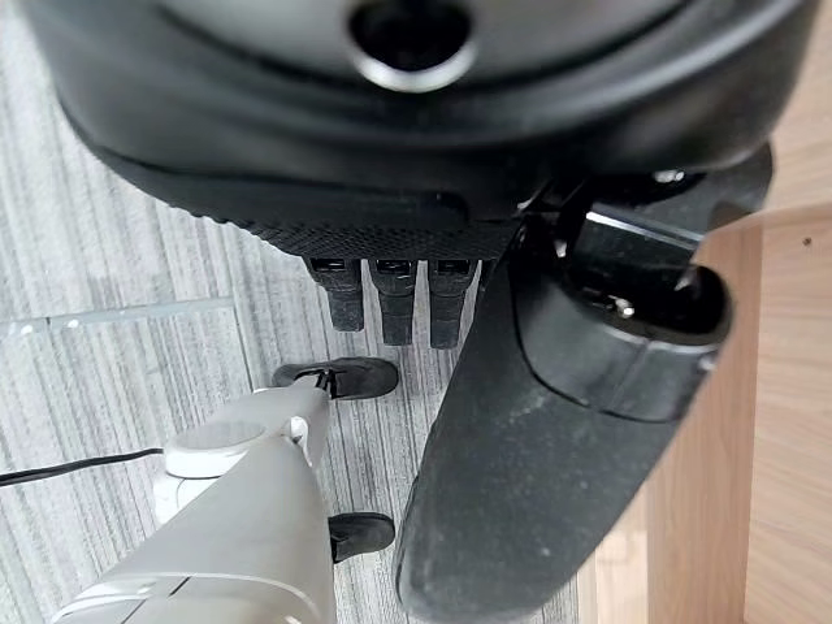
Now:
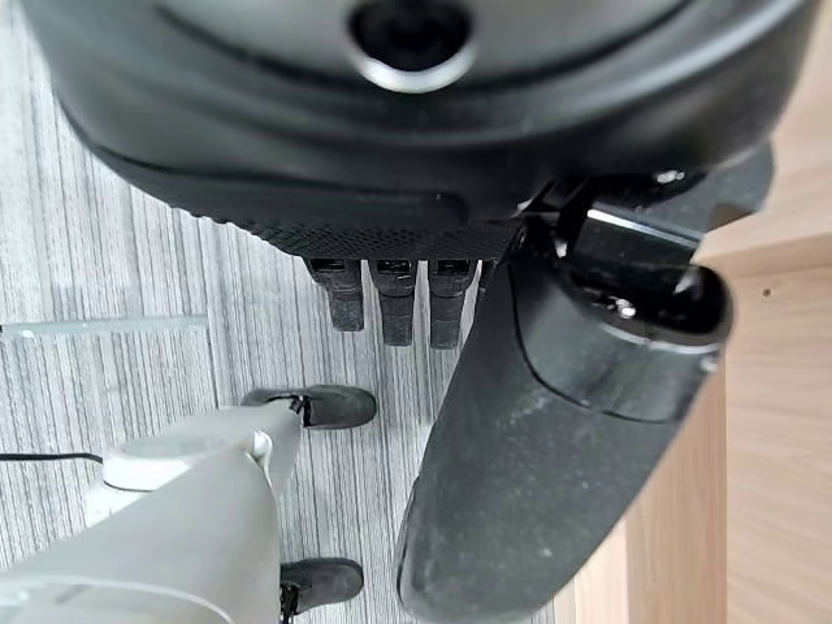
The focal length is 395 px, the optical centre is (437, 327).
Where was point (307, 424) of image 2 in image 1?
[334, 396]
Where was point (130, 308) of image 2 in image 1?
[162, 294]
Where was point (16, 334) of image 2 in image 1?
[62, 325]
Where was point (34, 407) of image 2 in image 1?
[87, 390]
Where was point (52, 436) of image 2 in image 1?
[106, 415]
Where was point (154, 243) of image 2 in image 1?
[177, 230]
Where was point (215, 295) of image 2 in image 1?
[239, 277]
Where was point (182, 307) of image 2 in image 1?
[209, 290]
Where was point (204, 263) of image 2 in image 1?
[225, 246]
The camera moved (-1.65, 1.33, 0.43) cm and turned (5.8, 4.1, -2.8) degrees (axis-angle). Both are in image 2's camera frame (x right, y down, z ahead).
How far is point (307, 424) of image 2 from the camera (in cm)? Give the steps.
In image 1: (334, 396)
Lens distortion: small
With the camera's turn undone = (334, 396) rotated by (-5.8, -4.1, 2.8) degrees = (296, 434)
Parallax in x = 296 - 307 = -11 px
Pixels from centre = 296 - 437 = -141 px
Depth = (focal length × move right - pixels from centre × move ahead) / parallax = (395 × (-1.65) - (-141) × 0.43) / (-11) = (-651.75 - (-60.63)) / (-11) = -591.12 / (-11) = 53.7 cm
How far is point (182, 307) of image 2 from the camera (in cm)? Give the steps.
In image 1: (209, 290)
Lens distortion: small
With the camera's turn undone = (209, 290) rotated by (-5.8, -4.1, 2.8) degrees = (172, 317)
Parallax in x = 172 - 182 = -10 px
Pixels from centre = 172 - 437 = -265 px
Depth = (focal length × move right - pixels from centre × move ahead) / parallax = (395 × (-1.65) - (-265) × 0.43) / (-10) = (-651.75 - (-113.95)) / (-10) = -537.8 / (-10) = 53.8 cm
